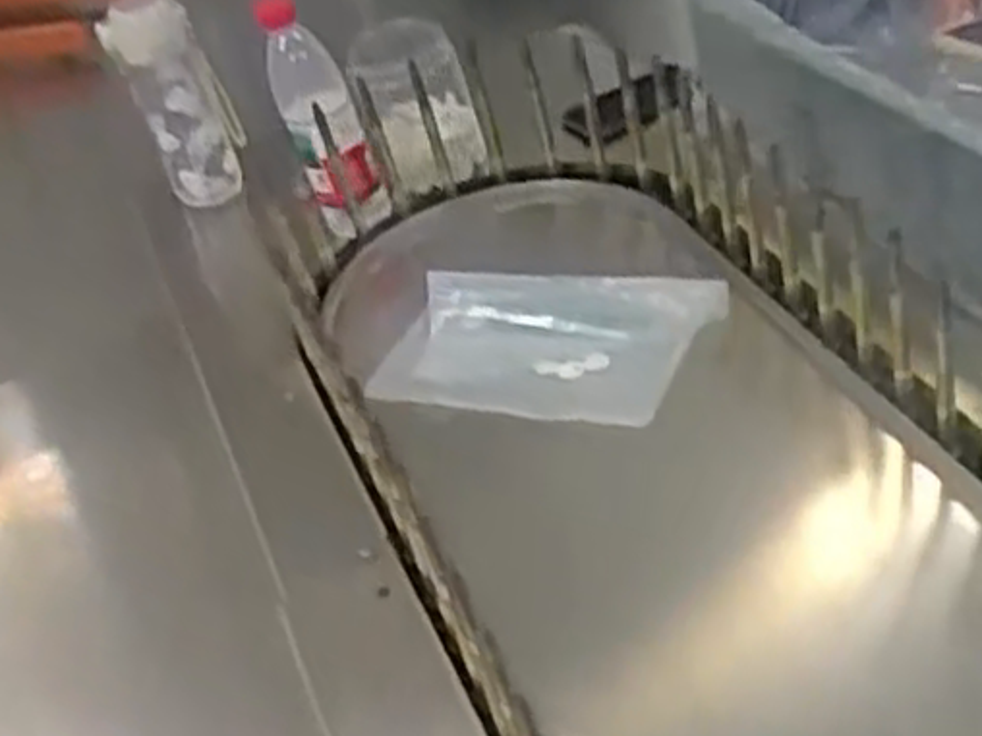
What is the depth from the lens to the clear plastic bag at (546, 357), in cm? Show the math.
Edge pixels: (366, 394), (727, 284)
Physical size across the line of sight ≈ 29.8 cm
Apparent size = √((727 - 366)² + (394 - 284)²) = 377 px
Focal length ≈ 1310 px
Distance = focal length × physical size / apparent size = 1310 × 29.8 / 377 = 103.5 cm
